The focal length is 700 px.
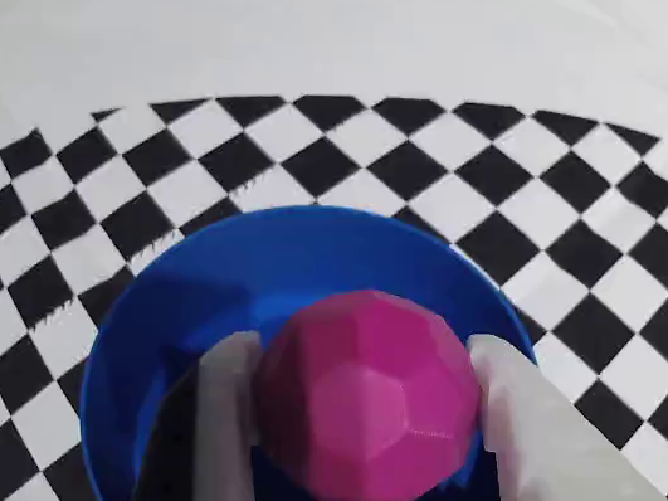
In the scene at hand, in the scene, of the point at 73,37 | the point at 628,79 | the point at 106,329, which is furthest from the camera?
the point at 73,37

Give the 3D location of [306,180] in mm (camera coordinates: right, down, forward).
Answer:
(-9, -22, 223)

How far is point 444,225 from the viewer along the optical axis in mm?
211

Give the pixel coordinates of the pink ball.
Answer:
(369, 395)

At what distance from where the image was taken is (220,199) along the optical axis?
21.9cm

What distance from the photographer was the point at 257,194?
221mm

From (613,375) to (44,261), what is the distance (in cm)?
18.0

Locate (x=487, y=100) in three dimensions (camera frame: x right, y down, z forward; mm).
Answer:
(55, -55, 242)

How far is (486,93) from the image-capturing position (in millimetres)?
243

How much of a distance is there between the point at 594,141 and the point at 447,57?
66mm

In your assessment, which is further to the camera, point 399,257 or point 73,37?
point 73,37

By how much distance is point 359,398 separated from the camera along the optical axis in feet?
0.316

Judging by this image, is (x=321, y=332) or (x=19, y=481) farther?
(x=19, y=481)

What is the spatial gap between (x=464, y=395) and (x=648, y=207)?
0.145m

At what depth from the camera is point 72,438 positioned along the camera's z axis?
0.174m

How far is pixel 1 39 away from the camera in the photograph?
275mm

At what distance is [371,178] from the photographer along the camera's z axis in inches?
8.74

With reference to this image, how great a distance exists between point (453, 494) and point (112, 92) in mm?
190
